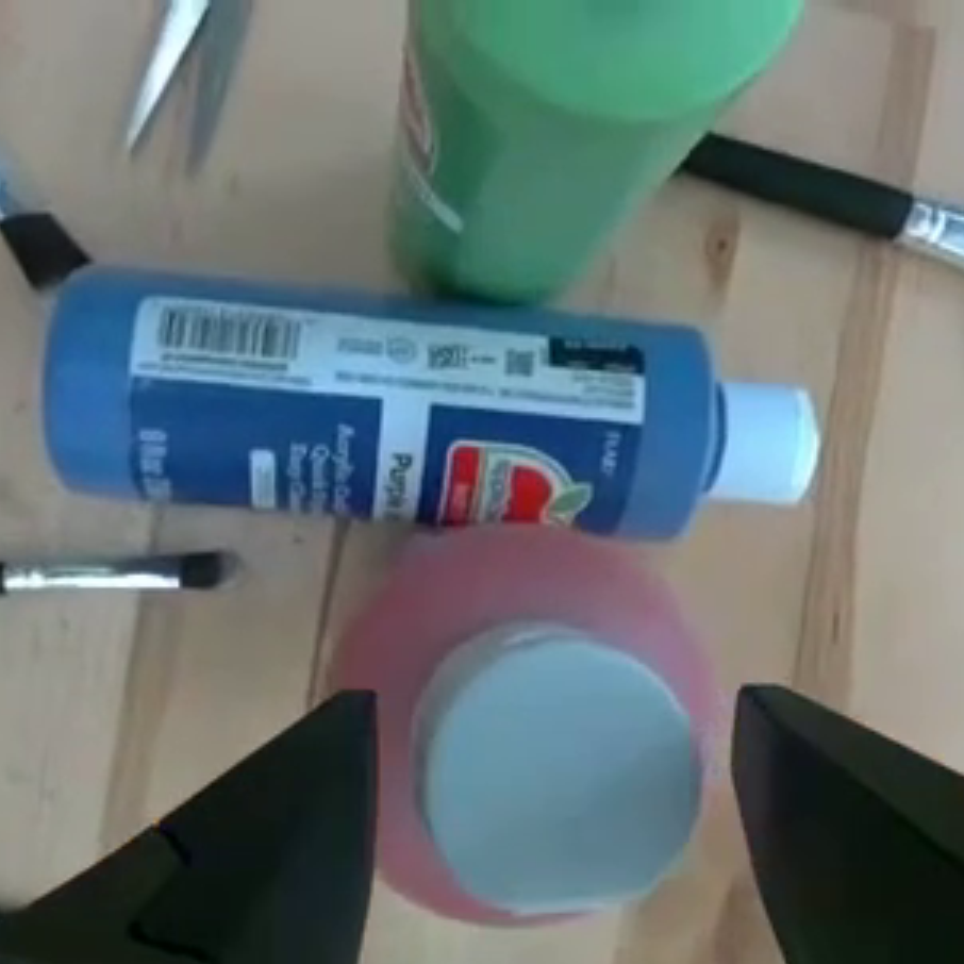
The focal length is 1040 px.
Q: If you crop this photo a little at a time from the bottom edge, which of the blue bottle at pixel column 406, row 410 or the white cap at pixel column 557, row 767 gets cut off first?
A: The white cap
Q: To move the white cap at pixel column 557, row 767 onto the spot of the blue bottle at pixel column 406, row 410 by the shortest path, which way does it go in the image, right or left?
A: Left
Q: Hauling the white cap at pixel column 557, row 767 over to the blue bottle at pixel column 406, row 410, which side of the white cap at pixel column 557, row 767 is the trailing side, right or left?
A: Right
